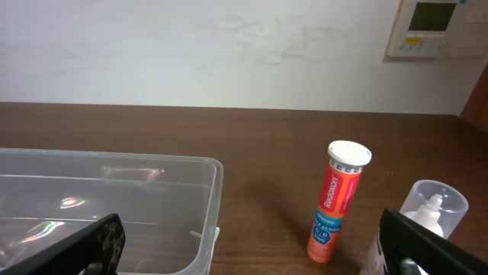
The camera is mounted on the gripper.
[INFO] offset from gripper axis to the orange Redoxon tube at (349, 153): right by 3.5 inches; down by 1.0 inches
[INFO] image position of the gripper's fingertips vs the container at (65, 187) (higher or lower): lower
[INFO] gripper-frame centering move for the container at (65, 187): left by 7.7 inches; down by 3.7 inches
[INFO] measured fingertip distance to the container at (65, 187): 10.4 inches
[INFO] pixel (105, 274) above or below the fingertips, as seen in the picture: below
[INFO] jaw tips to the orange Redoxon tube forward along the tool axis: 4.2 inches
